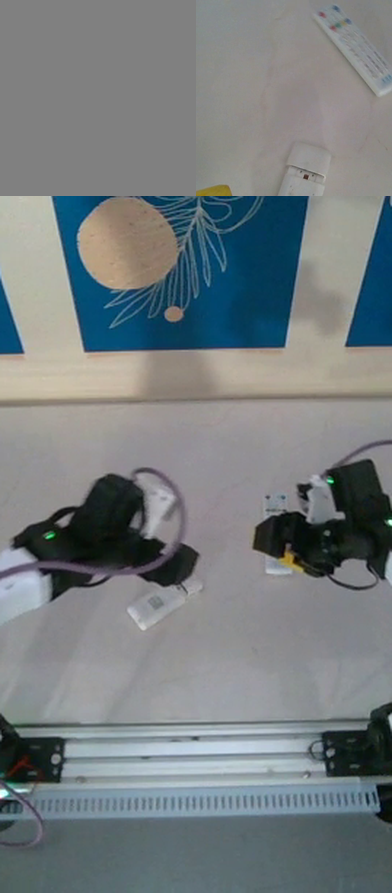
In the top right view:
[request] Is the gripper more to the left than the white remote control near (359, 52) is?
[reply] yes
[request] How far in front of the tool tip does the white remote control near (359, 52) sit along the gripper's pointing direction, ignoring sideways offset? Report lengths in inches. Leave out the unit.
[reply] 10.1
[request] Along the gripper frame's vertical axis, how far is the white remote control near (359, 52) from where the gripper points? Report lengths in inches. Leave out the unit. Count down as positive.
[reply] -1.4
